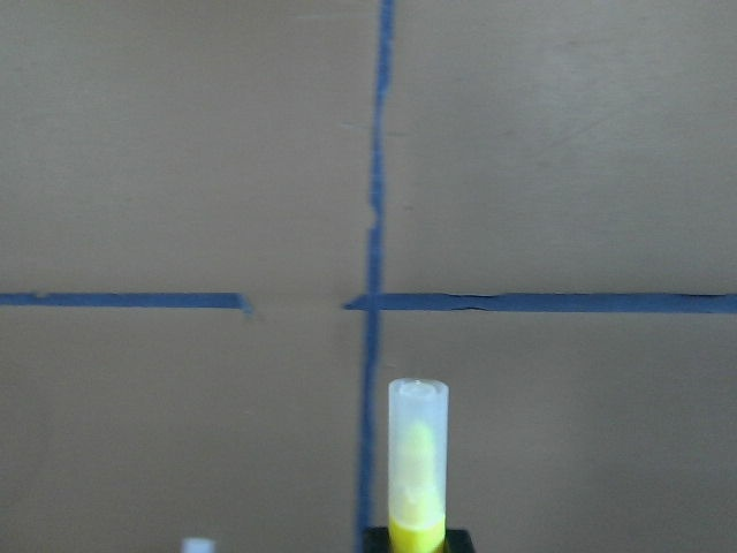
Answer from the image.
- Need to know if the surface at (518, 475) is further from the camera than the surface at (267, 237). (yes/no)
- no
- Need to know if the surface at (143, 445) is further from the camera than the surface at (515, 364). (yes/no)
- yes
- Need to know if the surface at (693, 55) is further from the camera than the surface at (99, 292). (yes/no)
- no
